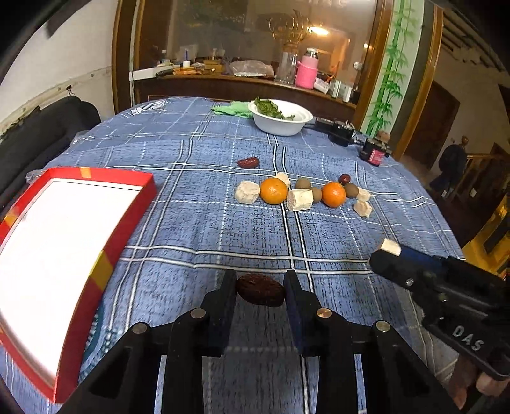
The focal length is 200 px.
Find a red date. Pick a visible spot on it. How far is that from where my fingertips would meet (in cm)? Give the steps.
Where the fingertips would meet: at (255, 277), depth ≈ 13.1 cm
Red date: at (260, 290), depth ≈ 10.9 cm
Forward = object depth - fingertip depth = 10.9 - 13.1 = -2.2 cm
Right of the fingertips ≈ 0.3 cm
Down from the fingertips ≈ 0.2 cm
Total distance = sqrt(forward^2 + right^2 + down^2) = sqrt((-2.2)^2 + 0.3^2 + 0.2^2) = 2.2 cm
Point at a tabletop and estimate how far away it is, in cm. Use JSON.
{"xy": [222, 229], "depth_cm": 19.9}
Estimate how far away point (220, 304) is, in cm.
8.4
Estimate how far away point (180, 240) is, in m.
0.179
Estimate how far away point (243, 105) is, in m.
0.495
